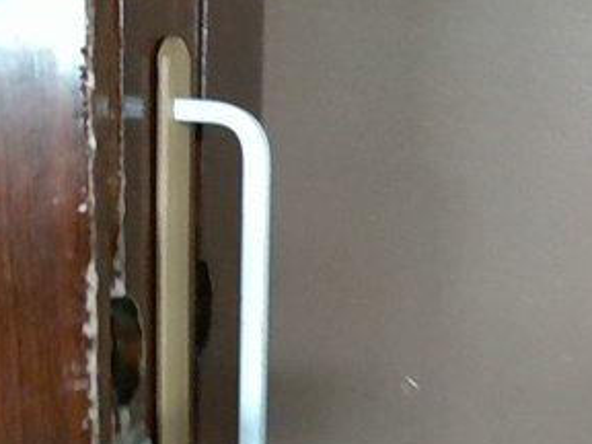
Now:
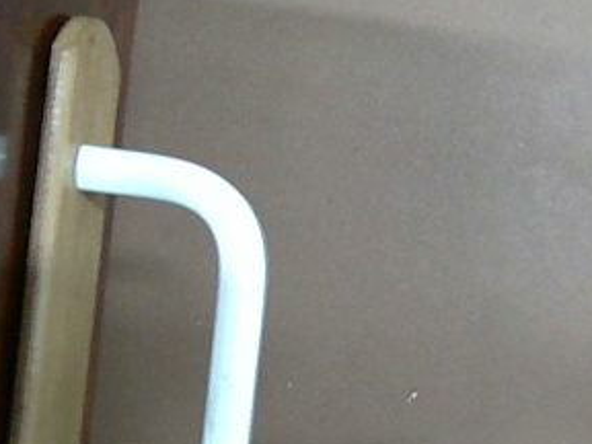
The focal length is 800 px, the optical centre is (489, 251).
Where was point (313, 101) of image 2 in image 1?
[553, 68]
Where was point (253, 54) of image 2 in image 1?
[514, 39]
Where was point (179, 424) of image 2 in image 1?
[475, 278]
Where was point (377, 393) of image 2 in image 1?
out of view
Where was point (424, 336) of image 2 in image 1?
out of view
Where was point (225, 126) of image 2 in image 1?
[498, 88]
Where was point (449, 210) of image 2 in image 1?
out of view
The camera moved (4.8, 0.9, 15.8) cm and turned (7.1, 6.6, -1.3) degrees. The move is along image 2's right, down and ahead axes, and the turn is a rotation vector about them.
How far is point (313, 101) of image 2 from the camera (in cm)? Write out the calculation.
Same point in image 1: (553, 68)
Lens distortion: small
Without the rotation = (553, 68) rotated by (-7.1, -6.6, 1.3) degrees = (463, 171)
Shift in x = 463 - 313 = 150 px
Pixels from centre = 463 - 489 = -26 px
Depth = (focal length * move right - pixels from centre * move ahead) / shift = (800 * 4.8 - (-26) * 15.8) / 150 = (3840 - (-410.8)) / 150 = 4250.8 / 150 = 28.3 cm
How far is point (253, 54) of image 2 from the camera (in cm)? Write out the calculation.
Same point in image 1: (514, 39)
Lens distortion: small
Without the rotation = (514, 39) rotated by (-7.1, -6.6, 1.3) degrees = (426, 141)
Shift in x = 426 - 253 = 173 px
Pixels from centre = 426 - 489 = -63 px
Depth = (focal length * move right - pixels from centre * move ahead) / shift = (800 * 4.8 - (-63) * 15.8) / 173 = (3840 - (-995.4)) / 173 = 4835.4 / 173 = 28.0 cm
